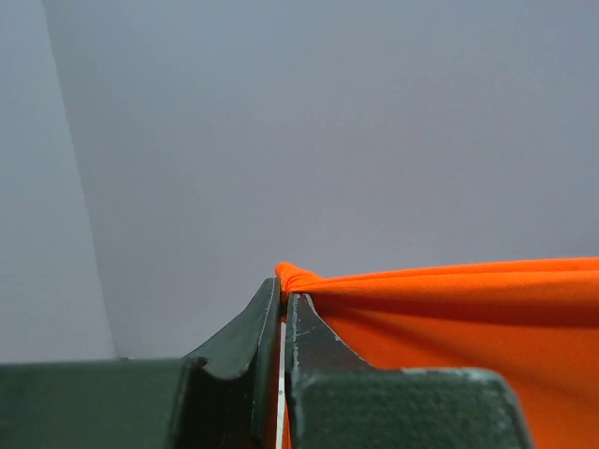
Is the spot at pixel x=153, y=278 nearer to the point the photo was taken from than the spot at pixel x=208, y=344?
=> No
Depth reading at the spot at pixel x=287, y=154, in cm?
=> 60.4cm
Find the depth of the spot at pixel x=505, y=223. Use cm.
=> 67.5cm
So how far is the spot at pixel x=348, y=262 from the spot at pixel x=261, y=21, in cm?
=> 43.6cm
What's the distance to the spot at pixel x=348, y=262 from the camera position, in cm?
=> 71.0cm
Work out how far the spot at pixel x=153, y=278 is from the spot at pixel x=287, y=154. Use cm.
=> 36.7cm
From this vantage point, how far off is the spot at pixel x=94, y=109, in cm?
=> 56.0cm
